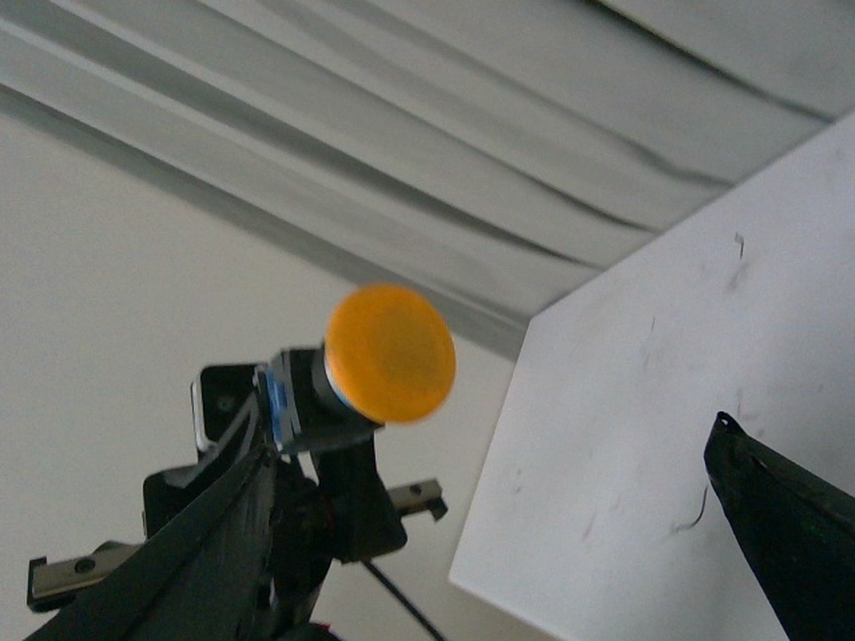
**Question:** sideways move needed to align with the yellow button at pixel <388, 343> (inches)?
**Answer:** 0.7 left

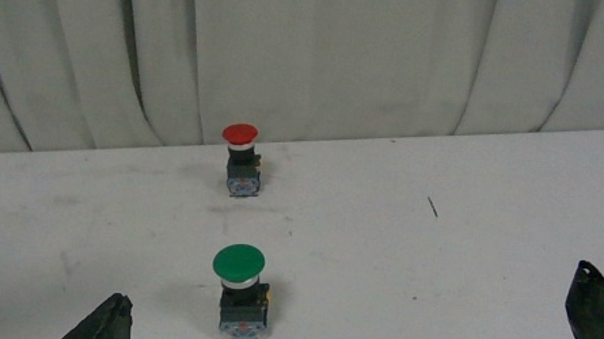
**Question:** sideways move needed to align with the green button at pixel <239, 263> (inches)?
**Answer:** 1.7 left

